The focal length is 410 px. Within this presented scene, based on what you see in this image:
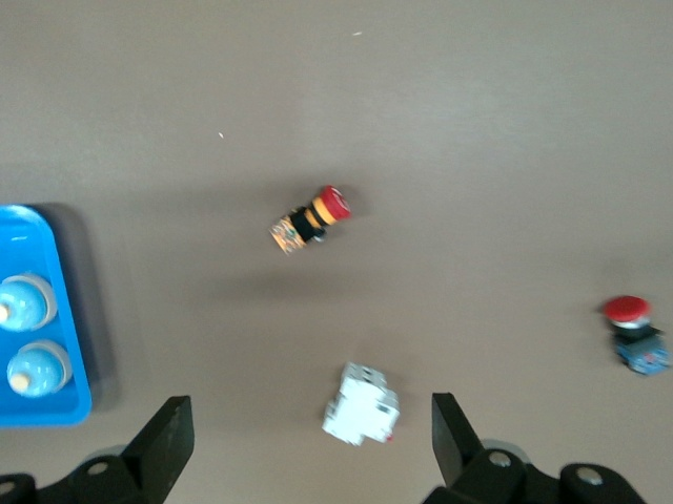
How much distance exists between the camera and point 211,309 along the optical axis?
18.35 inches

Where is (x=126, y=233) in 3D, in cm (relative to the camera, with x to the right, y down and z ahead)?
(-23.7, -2.2, 45.2)

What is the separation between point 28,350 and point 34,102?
279 mm

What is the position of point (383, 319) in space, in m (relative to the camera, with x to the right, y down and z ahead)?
(0.049, 0.073, 0.452)

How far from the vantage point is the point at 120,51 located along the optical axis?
0.406m

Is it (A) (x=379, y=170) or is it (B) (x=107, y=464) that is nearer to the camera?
(B) (x=107, y=464)

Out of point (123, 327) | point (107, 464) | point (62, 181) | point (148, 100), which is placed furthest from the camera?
point (123, 327)

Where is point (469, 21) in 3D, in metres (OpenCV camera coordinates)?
(0.121, -0.215, 0.373)

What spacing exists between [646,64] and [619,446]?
0.410m

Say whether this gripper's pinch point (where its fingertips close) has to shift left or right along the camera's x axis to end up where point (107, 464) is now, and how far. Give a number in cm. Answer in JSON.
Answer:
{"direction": "left", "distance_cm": 4.9}

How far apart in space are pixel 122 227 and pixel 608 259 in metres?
0.521

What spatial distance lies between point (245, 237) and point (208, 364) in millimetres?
165

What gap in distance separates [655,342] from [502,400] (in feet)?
0.538

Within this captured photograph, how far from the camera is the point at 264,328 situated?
466 millimetres

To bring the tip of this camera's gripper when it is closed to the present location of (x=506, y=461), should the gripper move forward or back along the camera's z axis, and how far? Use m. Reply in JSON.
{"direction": "back", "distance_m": 0.062}

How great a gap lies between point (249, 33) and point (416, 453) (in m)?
0.500

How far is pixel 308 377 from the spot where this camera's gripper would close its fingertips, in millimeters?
325

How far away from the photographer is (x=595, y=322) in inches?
17.02

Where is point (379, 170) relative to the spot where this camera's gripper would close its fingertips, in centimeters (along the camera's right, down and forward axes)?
(5.1, -14.4, 24.9)

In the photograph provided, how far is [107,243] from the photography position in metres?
0.457

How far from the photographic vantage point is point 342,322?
0.457m

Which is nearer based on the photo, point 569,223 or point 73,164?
point 569,223

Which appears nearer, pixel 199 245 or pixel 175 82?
pixel 175 82

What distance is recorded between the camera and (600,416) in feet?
1.502

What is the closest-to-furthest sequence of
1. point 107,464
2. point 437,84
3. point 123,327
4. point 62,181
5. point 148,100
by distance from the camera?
1. point 107,464
2. point 437,84
3. point 148,100
4. point 62,181
5. point 123,327

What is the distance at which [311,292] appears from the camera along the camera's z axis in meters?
0.451

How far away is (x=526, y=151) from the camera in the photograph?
397mm
